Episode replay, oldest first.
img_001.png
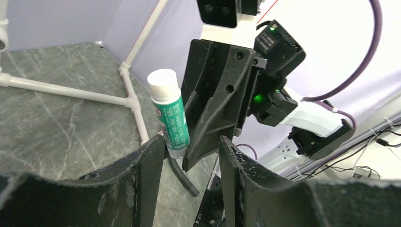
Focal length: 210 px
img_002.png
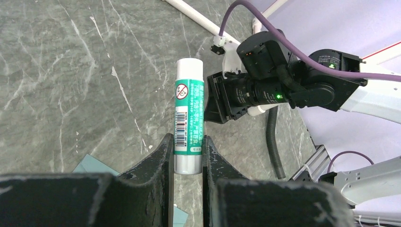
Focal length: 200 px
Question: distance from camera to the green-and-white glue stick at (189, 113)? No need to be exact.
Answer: It's roughly 13cm from the lens.

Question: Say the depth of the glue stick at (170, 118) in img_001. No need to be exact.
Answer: Somewhere near 14cm.

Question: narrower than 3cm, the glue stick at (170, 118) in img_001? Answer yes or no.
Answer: yes

